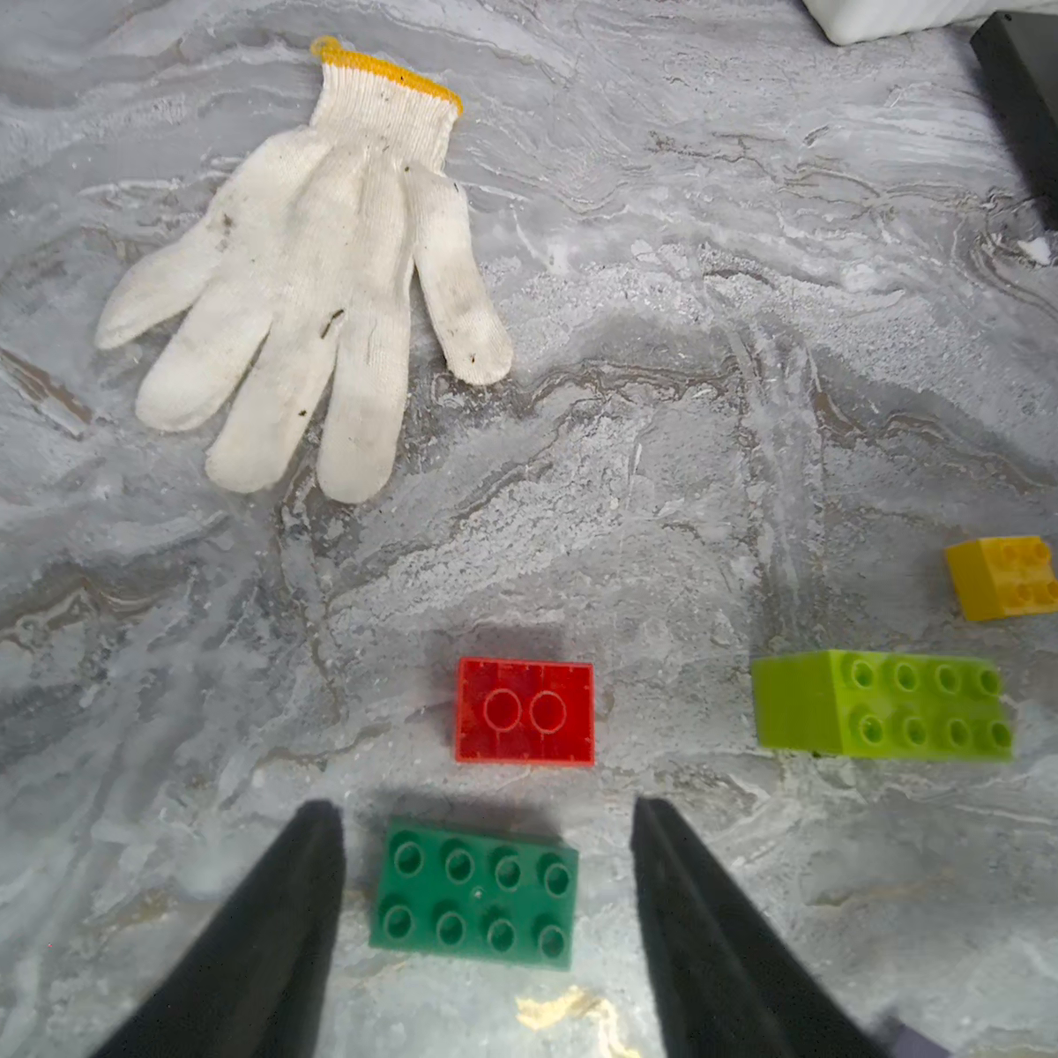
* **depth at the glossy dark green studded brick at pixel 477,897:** 187 mm
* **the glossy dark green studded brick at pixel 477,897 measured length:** 63 mm
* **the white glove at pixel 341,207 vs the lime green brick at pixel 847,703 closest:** the lime green brick
